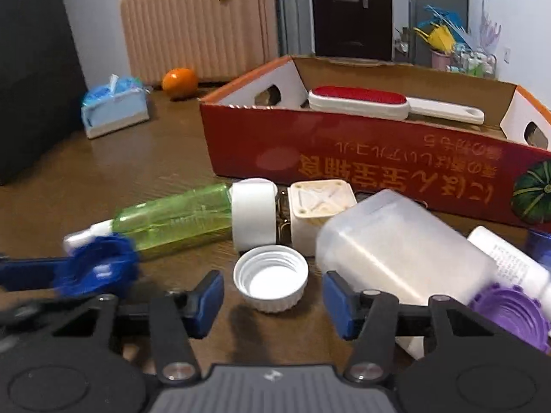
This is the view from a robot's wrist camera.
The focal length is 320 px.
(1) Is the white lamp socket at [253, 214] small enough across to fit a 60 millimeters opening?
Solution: Yes
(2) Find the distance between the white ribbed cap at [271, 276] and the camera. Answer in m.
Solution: Maybe 0.178 meters.
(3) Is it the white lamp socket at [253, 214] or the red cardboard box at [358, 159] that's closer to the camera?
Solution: The white lamp socket is closer.
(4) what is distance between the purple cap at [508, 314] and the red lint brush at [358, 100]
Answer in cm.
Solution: They're about 30.4 centimeters apart.
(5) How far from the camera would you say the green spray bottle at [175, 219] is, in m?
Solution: About 0.208 meters from the camera.
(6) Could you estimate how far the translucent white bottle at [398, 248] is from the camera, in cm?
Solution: Maybe 14.9 centimeters.
